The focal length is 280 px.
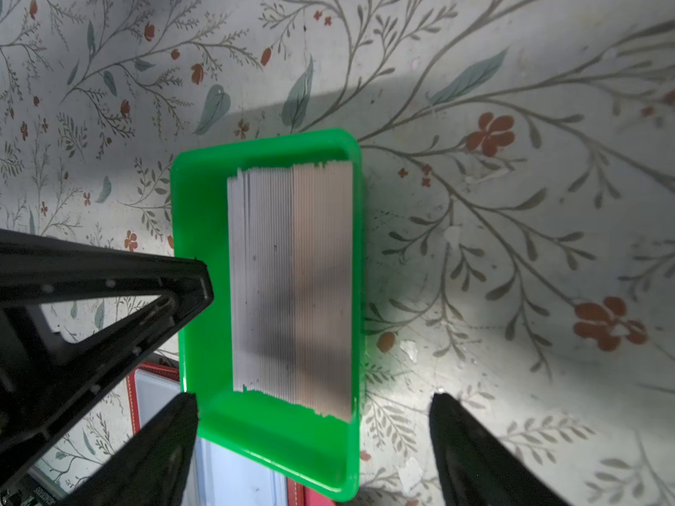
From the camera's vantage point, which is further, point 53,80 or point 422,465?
point 53,80

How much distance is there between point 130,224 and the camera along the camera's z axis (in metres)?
0.208

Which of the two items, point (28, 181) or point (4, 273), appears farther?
point (28, 181)

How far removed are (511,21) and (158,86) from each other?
0.202m

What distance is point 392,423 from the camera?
0.143 meters

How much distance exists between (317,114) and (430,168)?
6.1cm

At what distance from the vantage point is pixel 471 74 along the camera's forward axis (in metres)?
0.115

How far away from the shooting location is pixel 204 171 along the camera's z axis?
0.131m

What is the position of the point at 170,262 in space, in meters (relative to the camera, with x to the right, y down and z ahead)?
(-0.063, 0.003, 0.102)

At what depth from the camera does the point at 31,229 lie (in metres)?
0.278

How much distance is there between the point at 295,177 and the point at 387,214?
0.170 ft

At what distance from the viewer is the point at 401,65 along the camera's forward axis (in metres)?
0.124

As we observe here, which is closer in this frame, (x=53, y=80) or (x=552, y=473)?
(x=552, y=473)

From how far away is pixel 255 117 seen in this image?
0.509 feet

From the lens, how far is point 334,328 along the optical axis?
9.9 cm

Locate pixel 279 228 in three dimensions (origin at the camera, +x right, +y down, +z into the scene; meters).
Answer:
(-0.022, -0.009, 0.103)

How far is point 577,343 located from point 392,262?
0.237 ft
